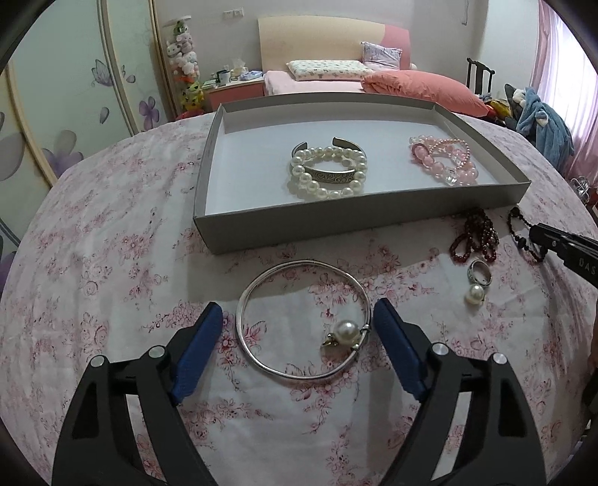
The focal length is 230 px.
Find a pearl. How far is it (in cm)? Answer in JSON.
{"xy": [345, 331], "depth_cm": 10.5}
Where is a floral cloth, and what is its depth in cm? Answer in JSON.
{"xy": [113, 267], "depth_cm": 13.7}
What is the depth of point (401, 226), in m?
0.156
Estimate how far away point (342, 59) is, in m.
1.593
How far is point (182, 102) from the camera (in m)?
1.561
